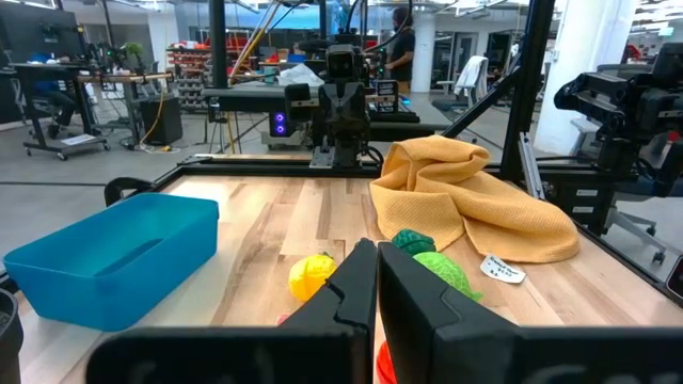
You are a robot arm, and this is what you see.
Relative to the camera, the surface at (355, 169) sits at a depth of 73.7 centimeters.
Straight-line distance, the surface at (601, 298) to the surface at (355, 169): 46.9 centimeters.
Of the surface at (601, 298) and the surface at (167, 111), the lower depth value goes to the surface at (601, 298).
The vector from the surface at (141, 133) to the surface at (167, 111) has a length of 37.4 centimeters.
The distance from the camera to the surface at (443, 190) is 55.3 centimeters.
A straight line from the surface at (443, 190) to the surface at (354, 217) would be 14.9 centimeters long.
Given the surface at (141, 133) and the surface at (354, 217), the farther one from the lens is the surface at (141, 133).
The camera is separated from the surface at (423, 63) by 418.6 centimeters.
